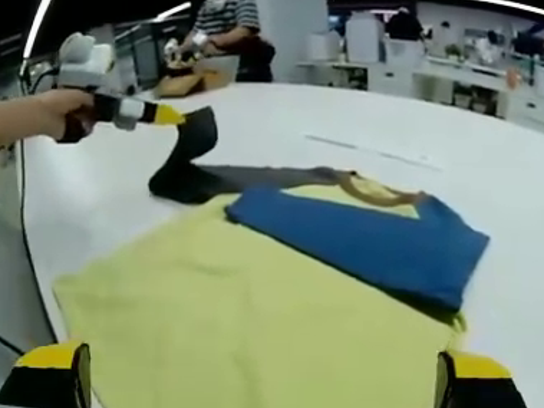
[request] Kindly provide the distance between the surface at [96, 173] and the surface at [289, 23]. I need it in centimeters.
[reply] 277.7 centimeters
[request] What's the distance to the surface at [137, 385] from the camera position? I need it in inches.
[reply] 7.3 inches
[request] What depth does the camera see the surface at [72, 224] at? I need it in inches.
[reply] 15.8 inches
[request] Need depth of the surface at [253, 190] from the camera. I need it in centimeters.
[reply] 42.9 centimeters
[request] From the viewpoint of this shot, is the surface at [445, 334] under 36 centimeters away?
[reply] Yes
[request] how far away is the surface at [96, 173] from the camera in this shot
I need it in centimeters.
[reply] 58.5 centimeters
